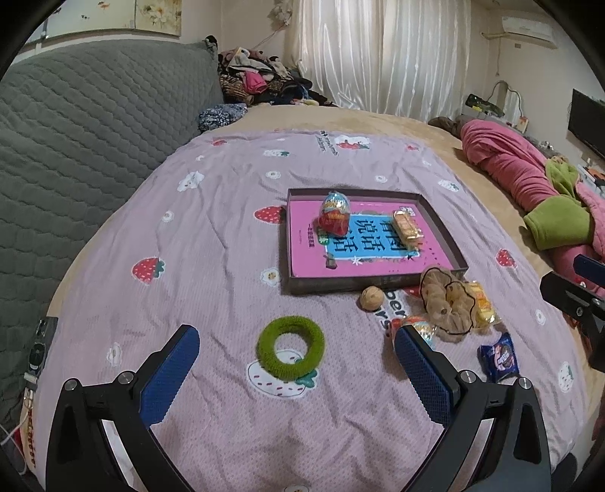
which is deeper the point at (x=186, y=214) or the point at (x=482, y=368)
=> the point at (x=186, y=214)
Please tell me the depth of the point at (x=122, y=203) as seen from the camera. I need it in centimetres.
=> approximately 52.5 cm
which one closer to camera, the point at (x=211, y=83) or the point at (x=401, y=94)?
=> the point at (x=211, y=83)
